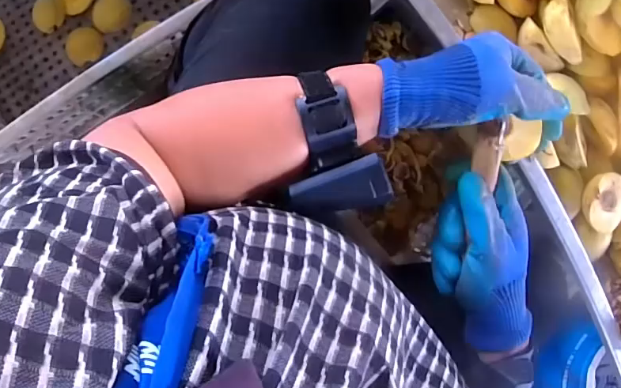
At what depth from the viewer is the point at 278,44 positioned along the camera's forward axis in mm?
426

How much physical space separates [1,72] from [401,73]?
750mm

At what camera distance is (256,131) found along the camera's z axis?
0.324m

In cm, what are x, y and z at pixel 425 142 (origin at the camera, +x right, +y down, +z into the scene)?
(20.2, -8.5, 83.1)

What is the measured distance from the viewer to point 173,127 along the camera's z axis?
314 millimetres

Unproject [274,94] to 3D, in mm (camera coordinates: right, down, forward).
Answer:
(-24, -67, 325)

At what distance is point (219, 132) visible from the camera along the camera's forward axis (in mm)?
318

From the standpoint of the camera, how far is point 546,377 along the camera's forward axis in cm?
75.0

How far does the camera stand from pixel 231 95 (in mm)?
321

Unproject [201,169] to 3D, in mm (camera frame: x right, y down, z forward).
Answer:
(-73, -16, 323)

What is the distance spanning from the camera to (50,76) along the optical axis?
76.2 centimetres

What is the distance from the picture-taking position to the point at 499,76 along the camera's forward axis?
1.051ft

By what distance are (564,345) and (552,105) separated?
535 mm

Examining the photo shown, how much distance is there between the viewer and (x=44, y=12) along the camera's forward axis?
0.714 meters
